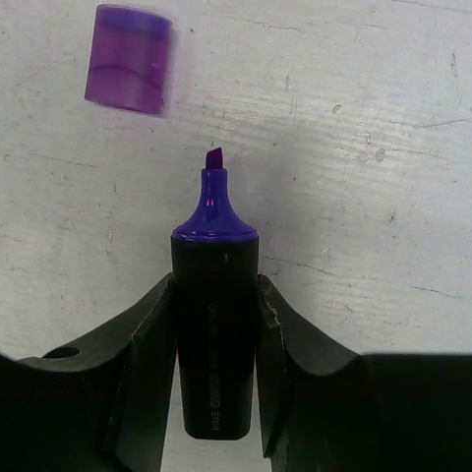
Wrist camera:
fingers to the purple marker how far 29mm
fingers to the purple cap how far 85mm
